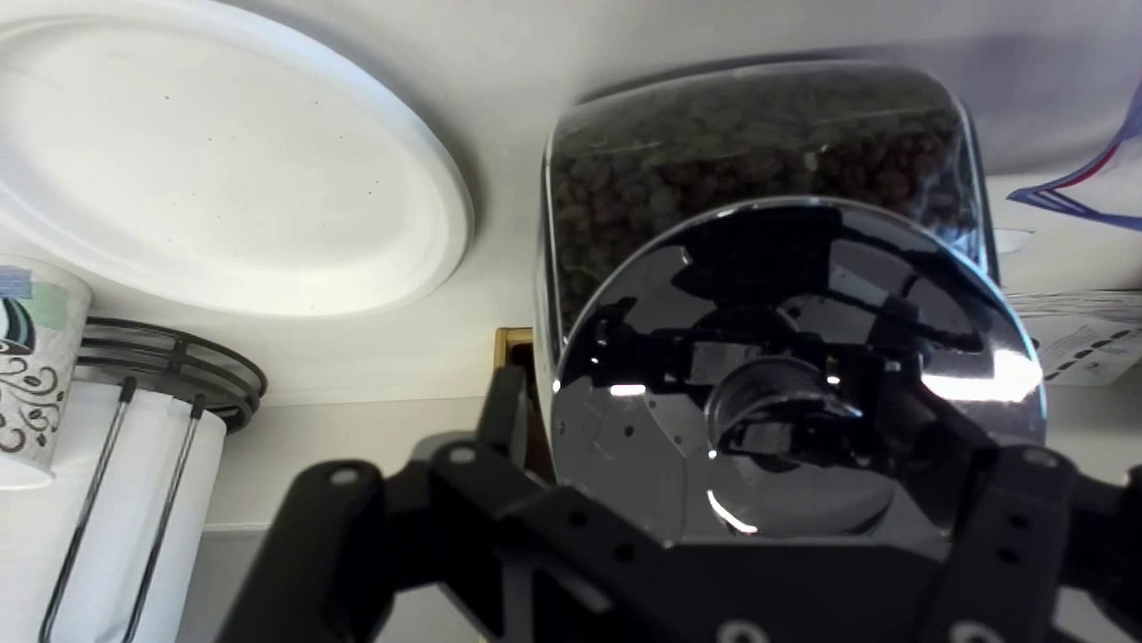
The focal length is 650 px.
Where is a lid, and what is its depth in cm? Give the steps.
Location: (782, 279)
Endpoints: (558, 371), (1037, 365)
Apparent size = sqrt((1037 - 558)^2 + (371 - 365)^2) = 479 px
Physical size ≈ 12.0 cm
Distance = focal length * physical size / apparent size = 650 * 12.0 / 479 = 16.3 cm
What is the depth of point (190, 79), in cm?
26.1
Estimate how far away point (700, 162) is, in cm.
19.3
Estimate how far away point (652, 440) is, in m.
0.176
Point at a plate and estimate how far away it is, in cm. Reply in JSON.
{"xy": [224, 171], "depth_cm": 31.0}
